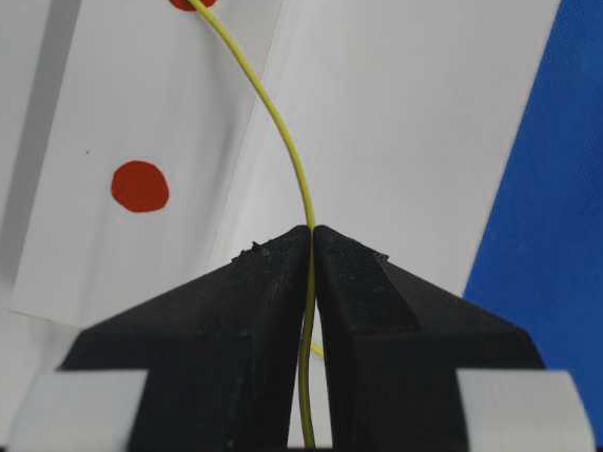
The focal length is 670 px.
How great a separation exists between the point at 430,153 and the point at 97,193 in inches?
4.16

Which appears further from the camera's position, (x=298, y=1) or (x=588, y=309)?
(x=588, y=309)

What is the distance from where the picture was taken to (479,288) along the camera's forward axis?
240 mm

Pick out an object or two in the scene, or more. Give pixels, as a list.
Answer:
- solder [284,129]

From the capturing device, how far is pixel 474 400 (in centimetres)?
6.8

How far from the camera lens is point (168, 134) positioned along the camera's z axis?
0.643 feet

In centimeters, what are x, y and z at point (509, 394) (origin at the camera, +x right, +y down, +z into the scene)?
(2.1, 1.7, 6.8)

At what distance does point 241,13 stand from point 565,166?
12.4 cm

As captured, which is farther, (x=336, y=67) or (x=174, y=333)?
(x=336, y=67)

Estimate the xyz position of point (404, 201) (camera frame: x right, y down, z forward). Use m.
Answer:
(0.034, -0.008, 0.222)

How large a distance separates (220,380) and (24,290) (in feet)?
0.502

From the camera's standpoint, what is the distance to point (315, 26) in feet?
0.686

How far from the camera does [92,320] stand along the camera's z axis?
206 millimetres

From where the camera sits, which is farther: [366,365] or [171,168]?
[171,168]

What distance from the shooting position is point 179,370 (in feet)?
0.232

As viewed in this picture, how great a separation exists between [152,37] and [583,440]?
0.162 m

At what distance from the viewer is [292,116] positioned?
0.214 meters

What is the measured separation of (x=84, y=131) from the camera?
194 millimetres
